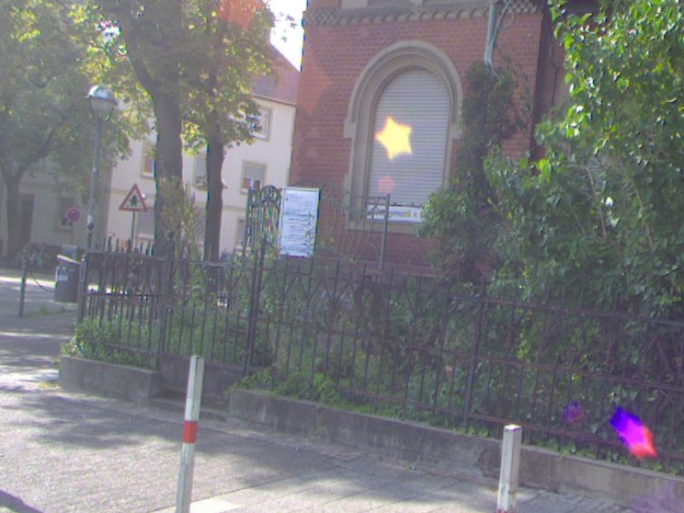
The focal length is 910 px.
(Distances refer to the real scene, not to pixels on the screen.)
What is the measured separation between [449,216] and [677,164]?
15.2 ft

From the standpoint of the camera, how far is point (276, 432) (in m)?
7.49

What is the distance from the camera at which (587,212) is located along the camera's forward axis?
6.53 metres

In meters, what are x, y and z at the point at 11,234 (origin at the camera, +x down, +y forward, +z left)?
(-0.90, 45.98, 15.38)

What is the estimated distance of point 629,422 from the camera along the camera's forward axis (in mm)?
6284

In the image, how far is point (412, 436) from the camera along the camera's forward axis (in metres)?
6.67

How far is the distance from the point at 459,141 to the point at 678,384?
26.3ft

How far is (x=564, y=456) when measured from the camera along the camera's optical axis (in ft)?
19.6

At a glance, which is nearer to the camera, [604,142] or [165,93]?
[604,142]

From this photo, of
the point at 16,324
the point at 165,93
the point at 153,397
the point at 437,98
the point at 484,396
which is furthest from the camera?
the point at 165,93

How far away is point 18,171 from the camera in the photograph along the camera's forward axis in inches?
1750

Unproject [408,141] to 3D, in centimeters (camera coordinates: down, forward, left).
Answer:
(-173, 1419, -108)

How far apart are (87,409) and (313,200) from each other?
5.10 m

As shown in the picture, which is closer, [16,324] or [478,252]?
[478,252]

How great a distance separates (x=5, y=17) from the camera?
1279 centimetres

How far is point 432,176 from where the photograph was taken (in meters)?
13.9

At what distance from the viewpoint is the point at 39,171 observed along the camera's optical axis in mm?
44986

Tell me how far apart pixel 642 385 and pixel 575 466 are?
697 millimetres

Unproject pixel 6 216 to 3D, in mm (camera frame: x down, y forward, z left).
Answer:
(-1996, 51985, 17597)

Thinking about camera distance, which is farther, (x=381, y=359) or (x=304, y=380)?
(x=381, y=359)

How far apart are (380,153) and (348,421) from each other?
8.00 m

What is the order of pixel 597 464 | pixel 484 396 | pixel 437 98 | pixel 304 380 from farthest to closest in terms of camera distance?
pixel 437 98 → pixel 304 380 → pixel 484 396 → pixel 597 464

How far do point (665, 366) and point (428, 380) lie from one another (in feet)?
9.37
